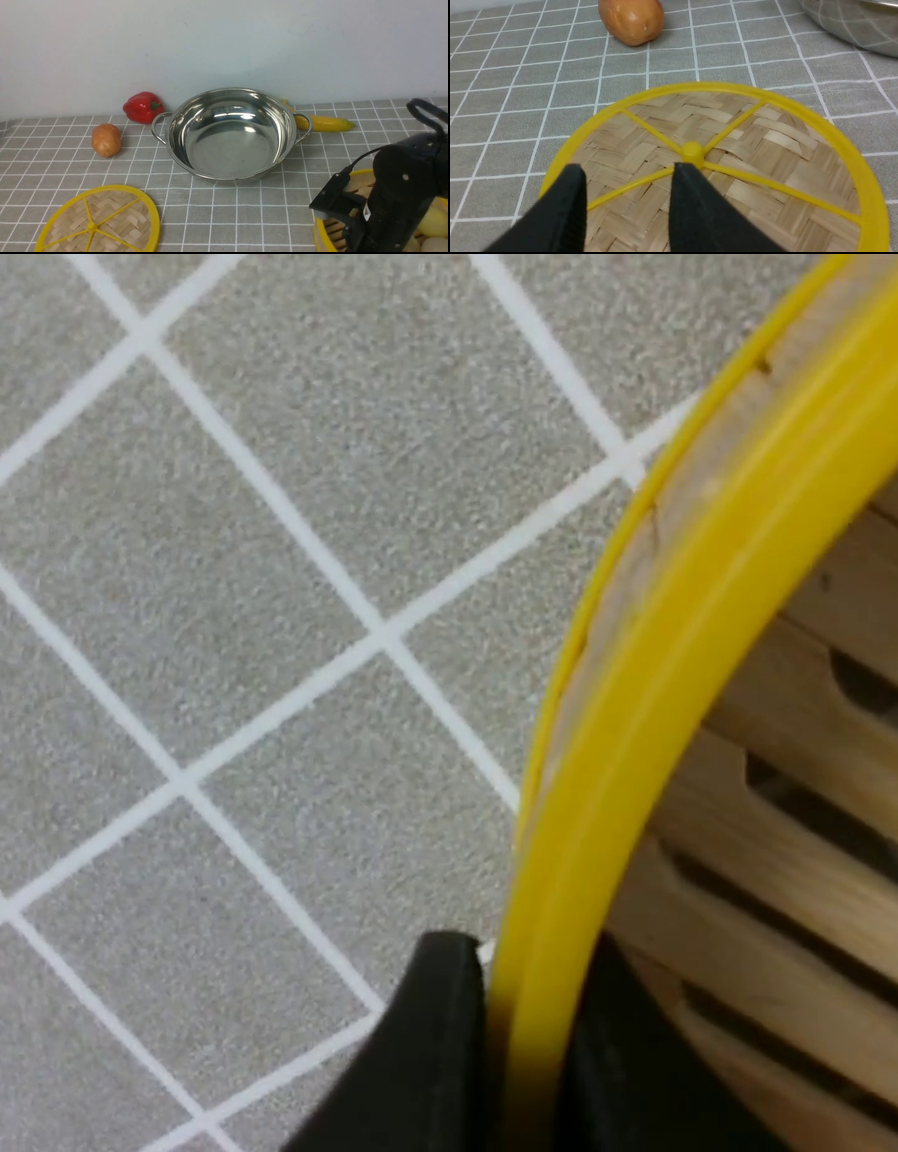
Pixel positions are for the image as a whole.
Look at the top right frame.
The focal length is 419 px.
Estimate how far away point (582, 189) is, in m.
0.101
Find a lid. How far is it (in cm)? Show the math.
Pixel: (737, 158)
Endpoints: (549, 166), (869, 166)
Size in the image = 869 − 549 = 320 px
Real size ≈ 21.8 cm
Depth = focal length × real size ÷ size in the image = 419 × 21.8 ÷ 320 = 28.5 cm
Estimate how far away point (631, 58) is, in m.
0.419
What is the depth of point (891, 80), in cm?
33.5
